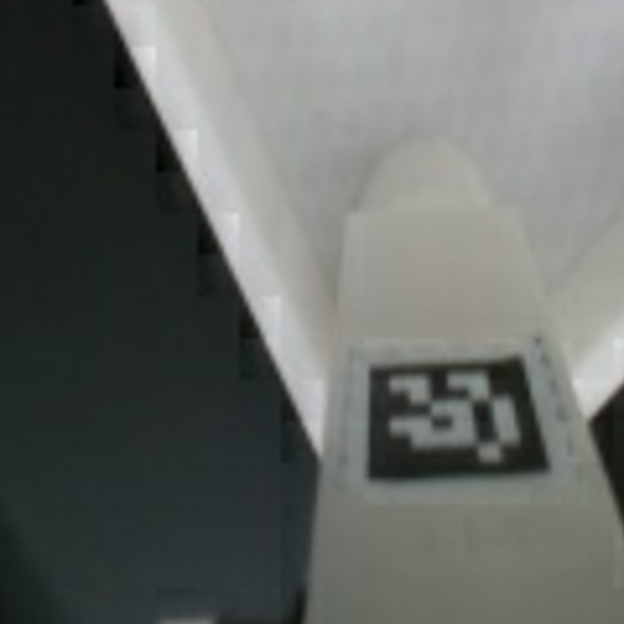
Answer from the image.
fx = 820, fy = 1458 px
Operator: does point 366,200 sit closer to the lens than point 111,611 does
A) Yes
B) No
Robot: A
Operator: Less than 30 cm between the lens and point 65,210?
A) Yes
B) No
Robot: A
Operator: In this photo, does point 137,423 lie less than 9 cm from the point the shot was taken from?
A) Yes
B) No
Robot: B
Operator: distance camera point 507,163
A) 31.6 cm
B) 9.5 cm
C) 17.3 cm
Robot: C
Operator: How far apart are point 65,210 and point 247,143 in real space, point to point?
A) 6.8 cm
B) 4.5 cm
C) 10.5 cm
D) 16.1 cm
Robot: B
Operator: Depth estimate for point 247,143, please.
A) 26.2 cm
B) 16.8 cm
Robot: B
